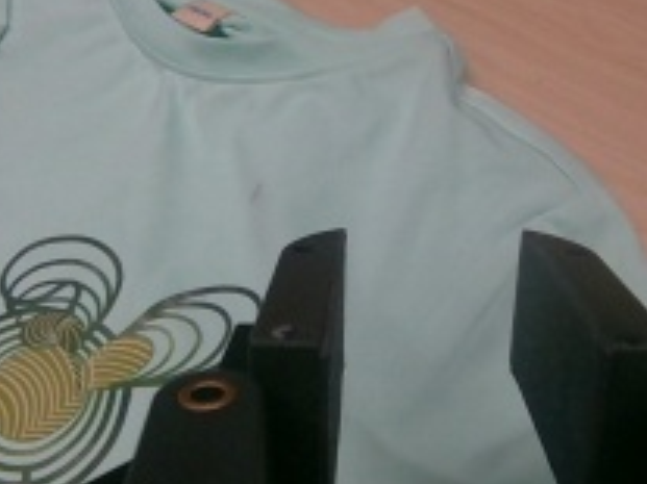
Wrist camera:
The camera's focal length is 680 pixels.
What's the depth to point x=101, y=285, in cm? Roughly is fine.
It's roughly 17 cm from the lens.
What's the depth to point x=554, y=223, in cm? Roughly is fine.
It's roughly 17 cm from the lens.
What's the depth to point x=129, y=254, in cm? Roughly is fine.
It's roughly 18 cm from the lens.
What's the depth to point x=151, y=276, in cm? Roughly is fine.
It's roughly 17 cm from the lens.
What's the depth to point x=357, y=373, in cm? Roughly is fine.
It's roughly 15 cm from the lens.
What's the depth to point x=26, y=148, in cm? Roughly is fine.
It's roughly 21 cm from the lens.
